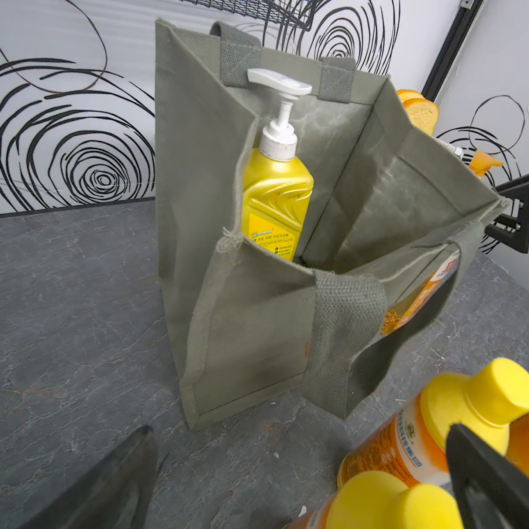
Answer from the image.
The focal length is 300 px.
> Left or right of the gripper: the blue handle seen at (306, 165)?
no blue handle in view
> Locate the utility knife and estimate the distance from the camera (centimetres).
utility knife not found
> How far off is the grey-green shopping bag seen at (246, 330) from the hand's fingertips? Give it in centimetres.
12.5 cm
